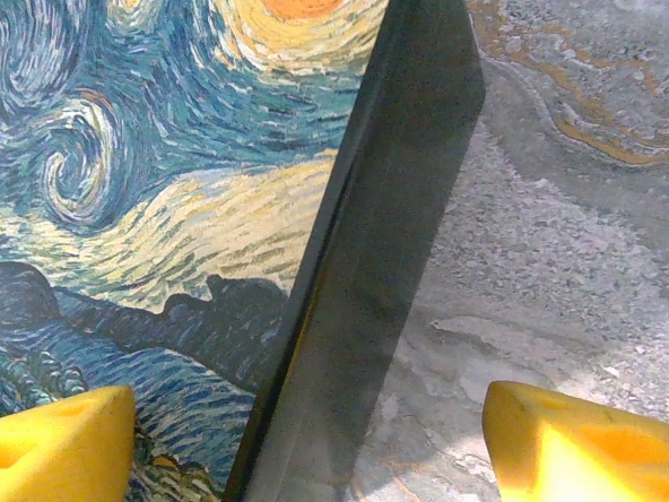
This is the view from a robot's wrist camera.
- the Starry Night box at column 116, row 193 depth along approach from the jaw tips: 2.8 centimetres
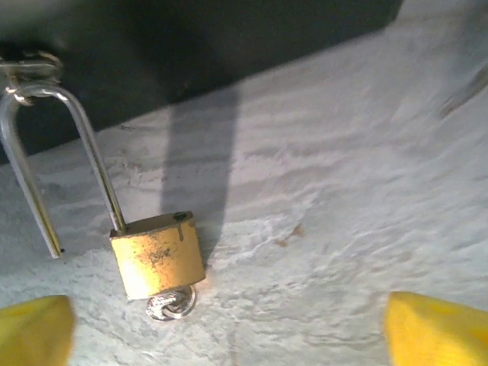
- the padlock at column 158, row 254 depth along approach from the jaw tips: 2.7 centimetres
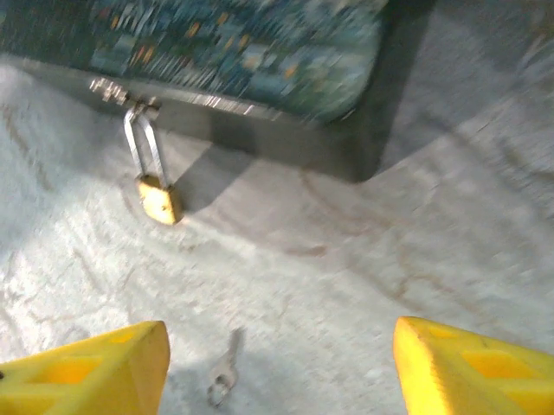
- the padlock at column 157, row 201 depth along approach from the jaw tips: 12.7 centimetres
